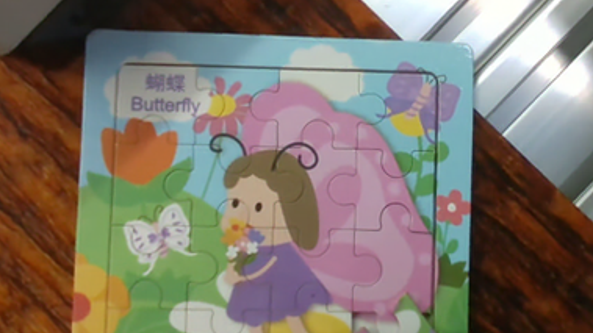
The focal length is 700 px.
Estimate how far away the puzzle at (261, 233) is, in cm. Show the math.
Physical span ≈ 14.7 cm
Opposite edges: (78, 227), (468, 241)
Span in pixels = √((468 − 78)² + (241 − 227)²) = 390 px
Depth = focal length × physical span ÷ span in pixels = 700 × 14.7 ÷ 390 = 26.4 cm
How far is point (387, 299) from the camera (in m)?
0.268
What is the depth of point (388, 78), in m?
0.272
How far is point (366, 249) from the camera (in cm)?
26.8
